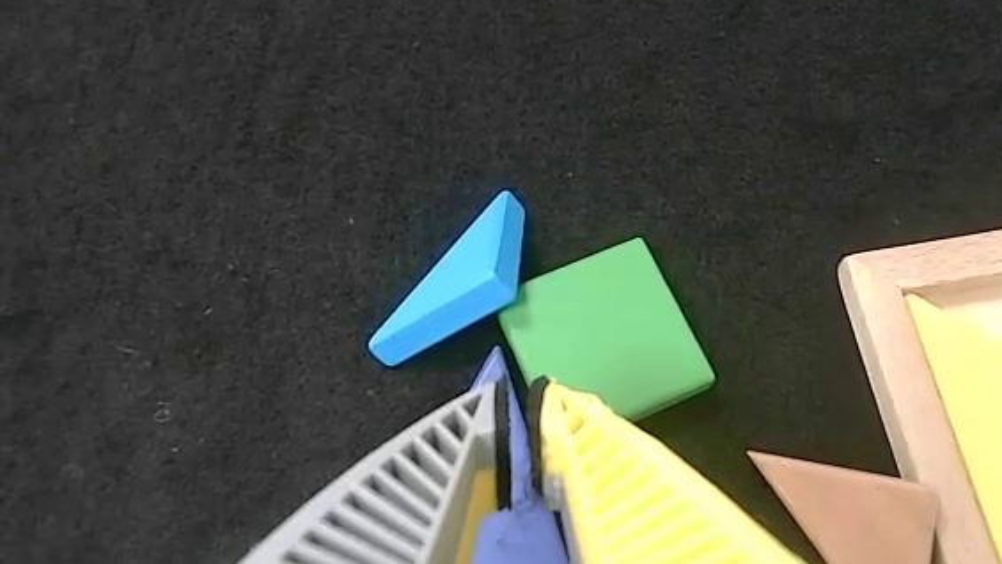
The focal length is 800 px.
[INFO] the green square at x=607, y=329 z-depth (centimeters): 17
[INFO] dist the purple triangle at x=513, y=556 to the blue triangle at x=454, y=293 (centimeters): 5
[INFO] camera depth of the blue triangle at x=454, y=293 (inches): 6
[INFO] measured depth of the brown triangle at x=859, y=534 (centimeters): 16
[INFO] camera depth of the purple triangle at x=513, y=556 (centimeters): 15
